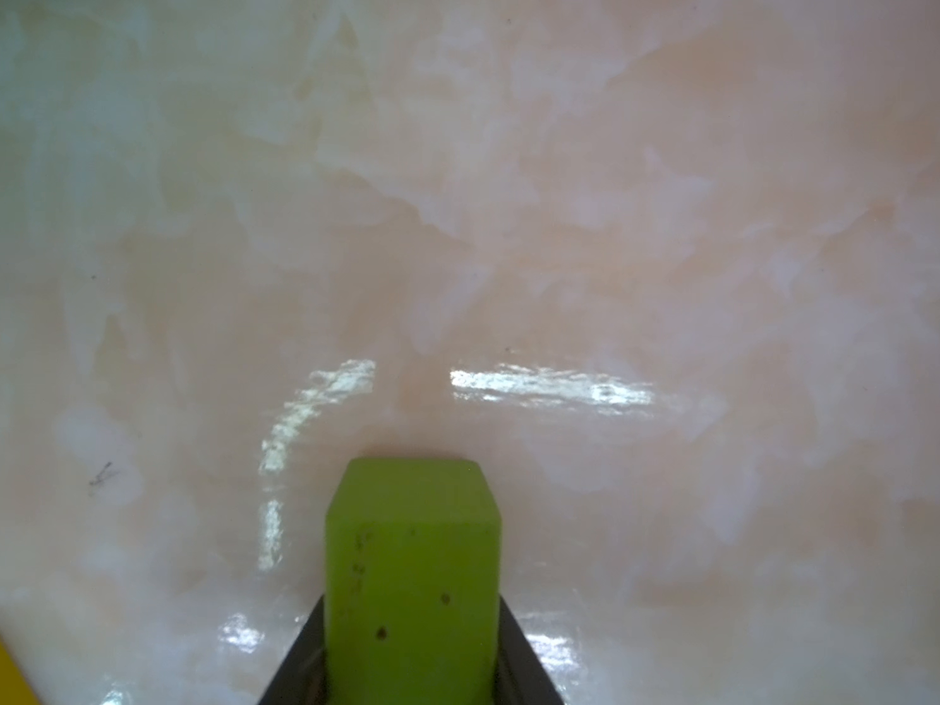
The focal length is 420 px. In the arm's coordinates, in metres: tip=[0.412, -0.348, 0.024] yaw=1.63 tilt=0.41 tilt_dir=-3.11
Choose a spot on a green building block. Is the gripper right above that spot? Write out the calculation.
Green building block: at (413, 578)
Where the gripper would land: (412, 611)
Error right in the picture ≈ 0.000 m
Error up in the picture ≈ 0.020 m
Picture right, in the arm's axes = (cos(yaw), sin(yaw)) = (cos(1.63), sin(1.63)) = (-0.059, 0.998)
Picture up, in the arm's axes = (-sin(yaw), cos(yaw)) = (-0.998, -0.059)
Move = error right * picture right + error up * picture up = 0.000 * (-0.059, 0.998) + 0.020 * (-0.998, -0.059) = (-0.020, -0.001) m
New position = tip + move = (0.412, -0.348) + (-0.020, -0.001) = (0.392, -0.349) m
Length of the move = sqrt((-0.020)^2 + (-0.001)^2) = 0.02002 m
Lined up (within 0.02 m)? 0.02002 >= 0.02, so no
